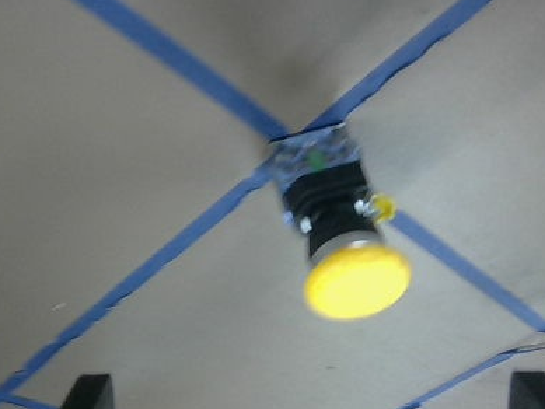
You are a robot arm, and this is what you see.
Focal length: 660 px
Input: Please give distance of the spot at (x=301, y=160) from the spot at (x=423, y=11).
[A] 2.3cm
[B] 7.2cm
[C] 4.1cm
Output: [B]
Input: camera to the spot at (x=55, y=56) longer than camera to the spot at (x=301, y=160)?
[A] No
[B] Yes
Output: [A]
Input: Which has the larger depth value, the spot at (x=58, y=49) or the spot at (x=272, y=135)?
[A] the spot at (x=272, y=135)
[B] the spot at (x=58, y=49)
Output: [A]
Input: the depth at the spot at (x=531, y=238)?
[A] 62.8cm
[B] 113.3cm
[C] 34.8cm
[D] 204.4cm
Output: [C]
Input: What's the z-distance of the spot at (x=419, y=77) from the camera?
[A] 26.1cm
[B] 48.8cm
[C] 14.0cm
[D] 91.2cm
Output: [A]
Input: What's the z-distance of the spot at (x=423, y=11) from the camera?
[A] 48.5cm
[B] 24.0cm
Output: [B]
